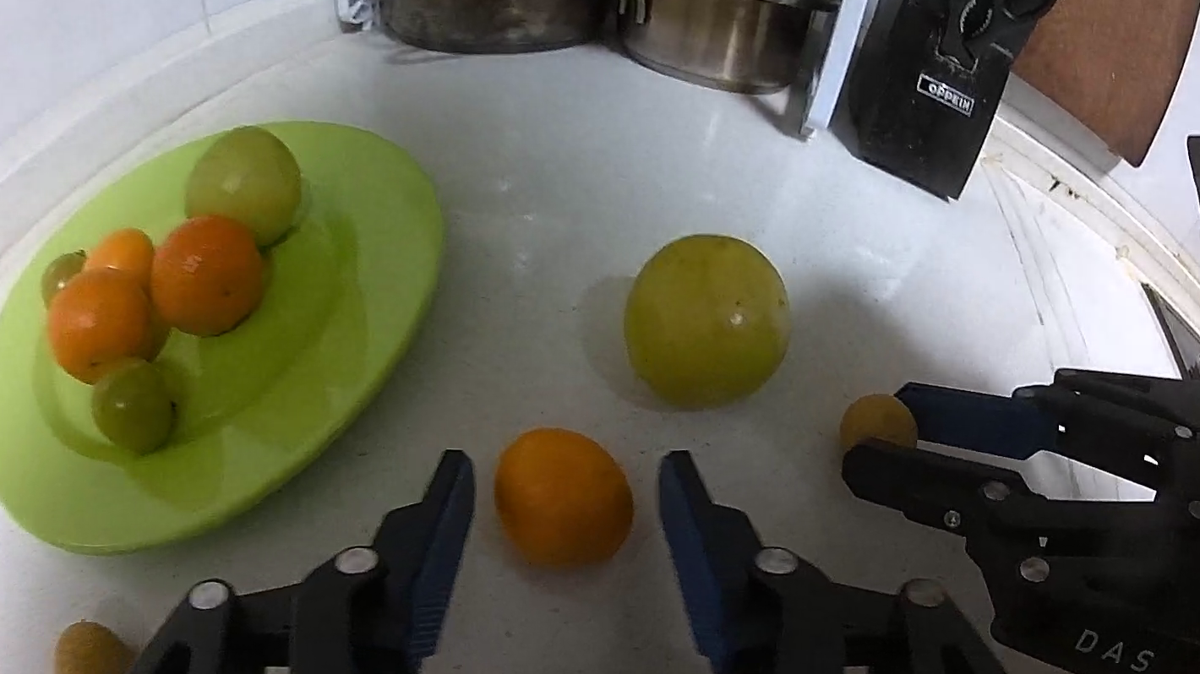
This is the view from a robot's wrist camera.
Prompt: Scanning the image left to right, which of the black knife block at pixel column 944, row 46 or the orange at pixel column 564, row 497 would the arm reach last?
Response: the black knife block

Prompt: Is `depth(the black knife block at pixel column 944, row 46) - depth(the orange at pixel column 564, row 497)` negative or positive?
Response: positive

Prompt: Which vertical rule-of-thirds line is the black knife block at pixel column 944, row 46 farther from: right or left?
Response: left

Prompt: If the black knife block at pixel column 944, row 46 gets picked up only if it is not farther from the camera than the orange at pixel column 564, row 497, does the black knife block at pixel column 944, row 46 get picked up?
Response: no

